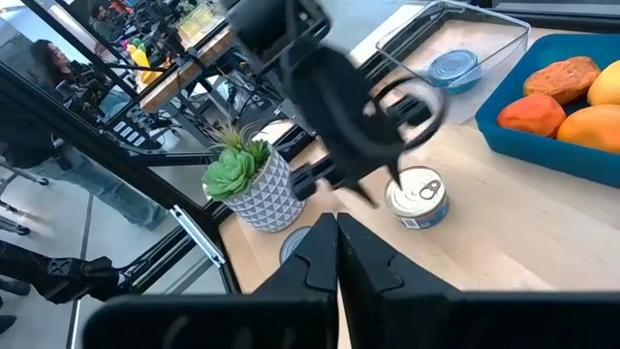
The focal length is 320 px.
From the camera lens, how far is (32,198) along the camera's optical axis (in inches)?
170.96

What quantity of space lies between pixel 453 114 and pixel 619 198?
25.5 centimetres

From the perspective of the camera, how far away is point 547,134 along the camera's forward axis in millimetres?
390

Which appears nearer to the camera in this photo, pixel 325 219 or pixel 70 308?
pixel 325 219

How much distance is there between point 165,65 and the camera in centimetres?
181.3

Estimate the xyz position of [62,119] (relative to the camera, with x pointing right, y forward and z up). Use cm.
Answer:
(-38.4, 48.6, 8.2)

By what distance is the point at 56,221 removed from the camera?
375.2cm

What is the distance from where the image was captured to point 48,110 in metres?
0.47

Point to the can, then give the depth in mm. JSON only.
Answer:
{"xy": [416, 198], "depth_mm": 433}

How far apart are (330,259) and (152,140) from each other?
215.3 centimetres

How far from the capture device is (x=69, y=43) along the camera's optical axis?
154.5cm

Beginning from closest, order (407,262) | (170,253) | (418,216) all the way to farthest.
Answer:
1. (407,262)
2. (418,216)
3. (170,253)

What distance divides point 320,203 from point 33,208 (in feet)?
18.15

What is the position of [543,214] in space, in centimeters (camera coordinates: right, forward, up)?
(28.6, 37.9, -5.1)

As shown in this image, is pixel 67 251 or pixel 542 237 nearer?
pixel 542 237

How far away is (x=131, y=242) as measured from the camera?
2538 mm

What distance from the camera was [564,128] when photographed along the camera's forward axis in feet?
1.21

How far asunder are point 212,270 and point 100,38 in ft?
7.94
